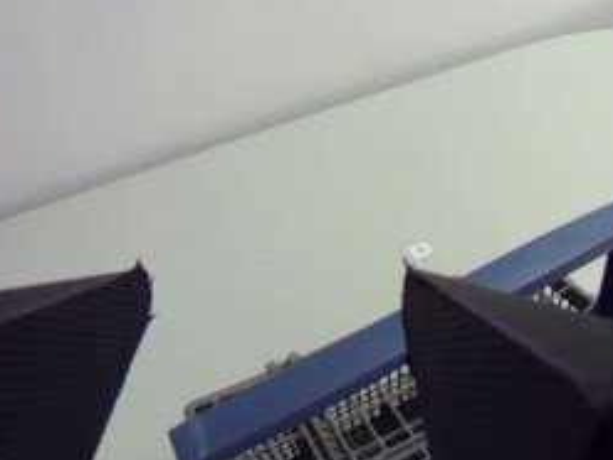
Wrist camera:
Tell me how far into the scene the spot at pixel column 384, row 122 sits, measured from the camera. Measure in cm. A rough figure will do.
65 centimeters
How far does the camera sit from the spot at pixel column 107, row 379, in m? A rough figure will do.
0.09 meters
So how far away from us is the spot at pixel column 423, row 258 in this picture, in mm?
488 millimeters
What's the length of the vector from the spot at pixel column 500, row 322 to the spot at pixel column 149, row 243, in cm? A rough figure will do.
52 centimeters
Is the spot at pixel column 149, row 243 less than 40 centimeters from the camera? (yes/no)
no
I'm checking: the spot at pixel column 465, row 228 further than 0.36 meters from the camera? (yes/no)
yes
